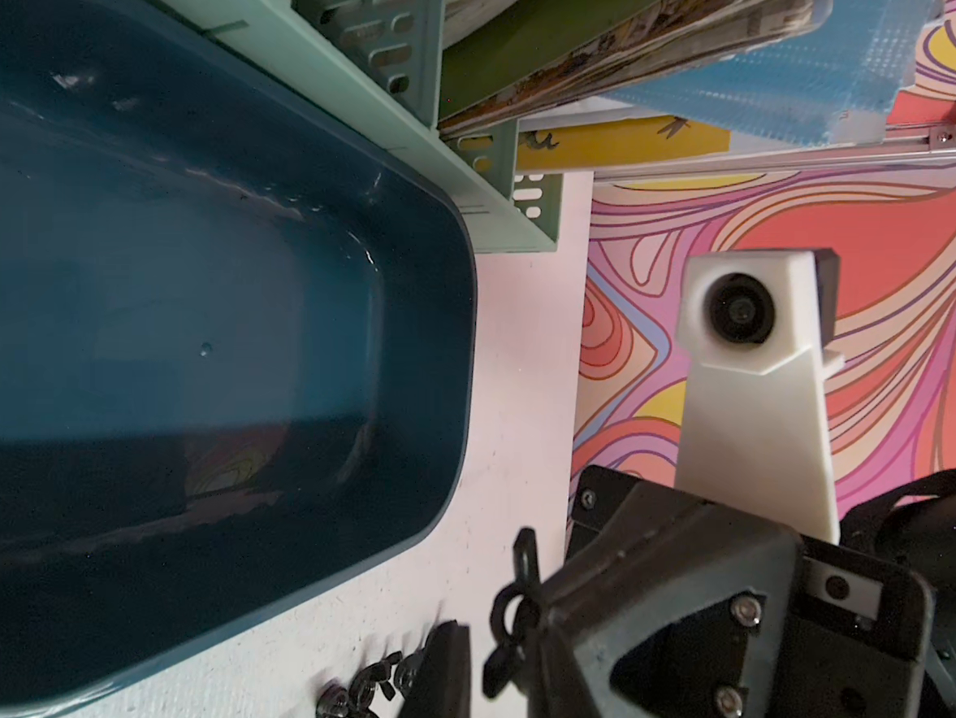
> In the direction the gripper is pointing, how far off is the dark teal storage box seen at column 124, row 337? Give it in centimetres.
11.4 centimetres
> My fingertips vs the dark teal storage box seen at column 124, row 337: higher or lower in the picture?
lower
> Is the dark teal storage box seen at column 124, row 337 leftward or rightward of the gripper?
left
